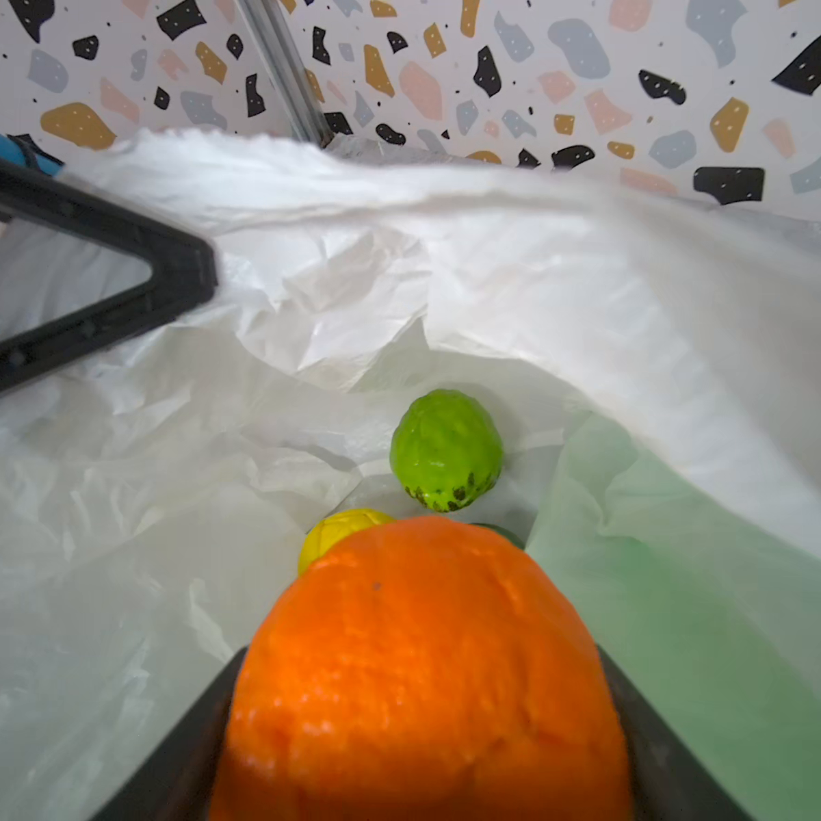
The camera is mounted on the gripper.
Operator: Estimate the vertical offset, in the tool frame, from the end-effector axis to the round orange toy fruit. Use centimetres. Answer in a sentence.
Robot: Moving 2.7 cm up aligns it.
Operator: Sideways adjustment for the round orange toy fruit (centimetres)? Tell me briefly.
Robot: About 0.2 cm right.
